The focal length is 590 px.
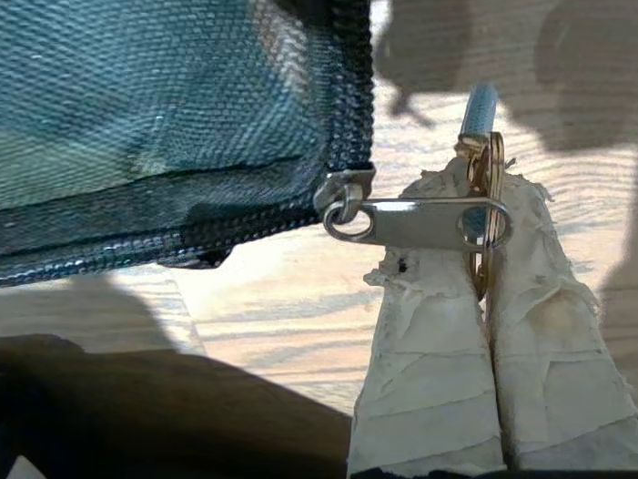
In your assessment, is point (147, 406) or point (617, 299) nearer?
point (617, 299)

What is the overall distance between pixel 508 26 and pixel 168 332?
0.28 metres

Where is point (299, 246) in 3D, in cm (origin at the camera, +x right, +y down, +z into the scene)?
(-0.9, 0.4, 34.0)

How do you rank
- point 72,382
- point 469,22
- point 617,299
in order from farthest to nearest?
1. point 72,382
2. point 617,299
3. point 469,22

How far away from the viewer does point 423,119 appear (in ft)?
0.93

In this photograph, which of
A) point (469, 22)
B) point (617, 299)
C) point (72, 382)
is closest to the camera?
point (469, 22)

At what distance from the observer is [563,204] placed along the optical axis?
0.31m

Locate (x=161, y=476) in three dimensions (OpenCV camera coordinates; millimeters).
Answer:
(-117, 181, 478)

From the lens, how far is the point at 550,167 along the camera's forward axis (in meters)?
0.29

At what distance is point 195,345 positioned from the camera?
40.2 cm

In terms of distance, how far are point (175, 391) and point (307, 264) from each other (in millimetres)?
156

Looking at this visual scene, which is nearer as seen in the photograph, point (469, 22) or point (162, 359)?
point (469, 22)

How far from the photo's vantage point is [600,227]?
0.31 metres

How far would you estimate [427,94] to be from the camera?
10.83 inches

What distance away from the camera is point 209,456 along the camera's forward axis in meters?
0.48

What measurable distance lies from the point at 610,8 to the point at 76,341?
0.37 metres

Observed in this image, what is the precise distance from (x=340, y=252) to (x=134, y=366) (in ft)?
0.57

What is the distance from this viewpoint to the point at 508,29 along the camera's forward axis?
251 millimetres

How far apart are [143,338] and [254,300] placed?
3.25 inches

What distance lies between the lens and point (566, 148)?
0.28 m

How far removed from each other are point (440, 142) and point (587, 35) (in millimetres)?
85

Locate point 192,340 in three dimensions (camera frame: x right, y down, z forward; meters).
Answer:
(-0.079, 0.065, 0.400)
